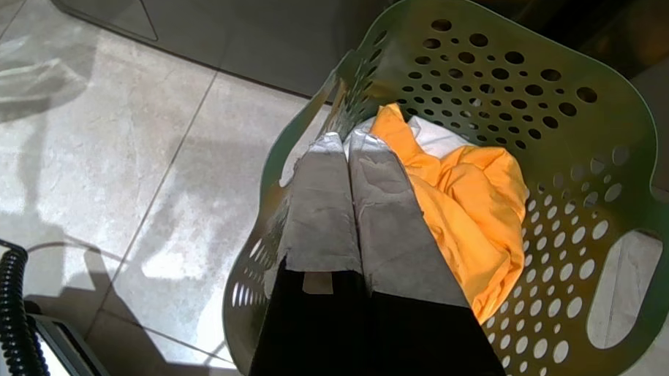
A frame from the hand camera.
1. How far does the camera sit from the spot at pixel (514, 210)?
54.9 centimeters
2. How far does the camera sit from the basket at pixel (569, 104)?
49.7 centimeters
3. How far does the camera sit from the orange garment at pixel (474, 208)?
52.0 centimeters
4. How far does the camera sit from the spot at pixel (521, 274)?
52.9 centimeters
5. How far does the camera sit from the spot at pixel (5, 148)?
64.3 centimeters
